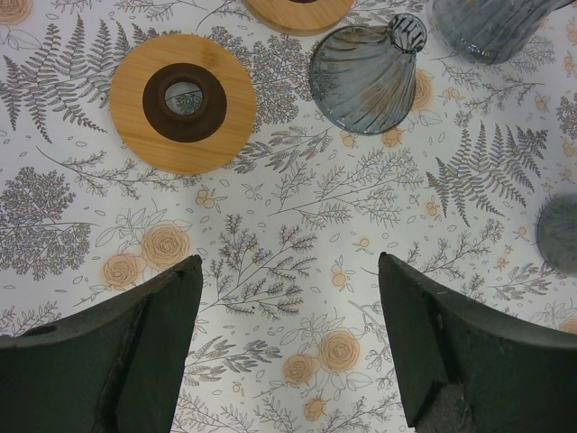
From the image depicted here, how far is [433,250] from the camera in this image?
348 millimetres

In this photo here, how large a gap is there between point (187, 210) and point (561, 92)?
1.372 ft

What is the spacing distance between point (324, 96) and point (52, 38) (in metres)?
0.235

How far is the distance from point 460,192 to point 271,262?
8.02 inches

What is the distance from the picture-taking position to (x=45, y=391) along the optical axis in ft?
0.186

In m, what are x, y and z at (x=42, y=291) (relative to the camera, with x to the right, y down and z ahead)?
(-0.201, 0.060, 0.280)

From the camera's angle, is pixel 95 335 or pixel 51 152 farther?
pixel 51 152

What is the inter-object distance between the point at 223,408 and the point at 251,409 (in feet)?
0.080

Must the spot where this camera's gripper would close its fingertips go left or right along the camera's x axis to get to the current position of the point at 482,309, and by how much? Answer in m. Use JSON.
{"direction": "right", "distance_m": 0.051}

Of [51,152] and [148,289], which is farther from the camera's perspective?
[51,152]

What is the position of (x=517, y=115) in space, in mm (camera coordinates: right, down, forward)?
(240, -110, 375)

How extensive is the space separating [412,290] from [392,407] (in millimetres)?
280

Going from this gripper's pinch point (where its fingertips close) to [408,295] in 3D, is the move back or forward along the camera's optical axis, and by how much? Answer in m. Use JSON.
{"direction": "back", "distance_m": 0.038}

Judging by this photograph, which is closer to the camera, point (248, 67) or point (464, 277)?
point (248, 67)

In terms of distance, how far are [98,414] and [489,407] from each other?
0.254 feet

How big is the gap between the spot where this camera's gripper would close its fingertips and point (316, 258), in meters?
0.178

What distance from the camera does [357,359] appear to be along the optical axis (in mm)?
327

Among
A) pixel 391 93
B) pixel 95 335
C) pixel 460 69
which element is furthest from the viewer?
pixel 460 69

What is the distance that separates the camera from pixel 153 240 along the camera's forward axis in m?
0.299

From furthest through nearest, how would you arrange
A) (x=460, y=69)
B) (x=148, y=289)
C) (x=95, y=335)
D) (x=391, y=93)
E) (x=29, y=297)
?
(x=460, y=69) > (x=391, y=93) > (x=29, y=297) > (x=148, y=289) > (x=95, y=335)

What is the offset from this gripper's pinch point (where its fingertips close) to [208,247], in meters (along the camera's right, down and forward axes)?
(-0.072, 0.006, 0.158)

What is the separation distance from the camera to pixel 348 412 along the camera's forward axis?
1.060ft

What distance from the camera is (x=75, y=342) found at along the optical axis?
0.209 feet

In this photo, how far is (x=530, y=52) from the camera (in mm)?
382

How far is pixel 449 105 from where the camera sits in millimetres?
360

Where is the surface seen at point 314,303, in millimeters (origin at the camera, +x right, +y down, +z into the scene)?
(18, 78, 322)

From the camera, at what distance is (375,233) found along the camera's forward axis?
1.106 feet
